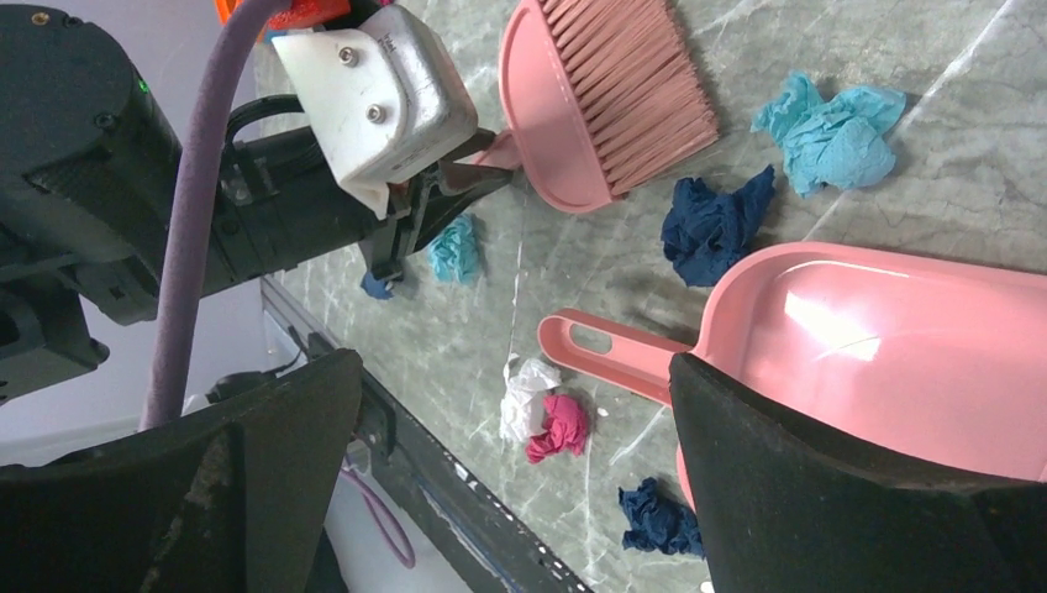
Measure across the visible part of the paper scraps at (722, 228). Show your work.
True span ≈ 4.3 cm
Edges: (660, 238), (762, 222)
Span in pixels = √((762 − 660)² + (238 − 222)²) = 103 px
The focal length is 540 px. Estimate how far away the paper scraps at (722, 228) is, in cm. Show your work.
Depth = focal length × true span ÷ span in pixels = 540 × 4.3 ÷ 103 = 22.5 cm
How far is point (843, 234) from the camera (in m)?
0.200
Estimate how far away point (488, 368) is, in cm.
39.5
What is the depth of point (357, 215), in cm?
23.8
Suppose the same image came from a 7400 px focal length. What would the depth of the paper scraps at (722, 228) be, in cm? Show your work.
Depth = focal length × true span ÷ span in pixels = 7400 × 4.3 ÷ 103 = 308.9 cm
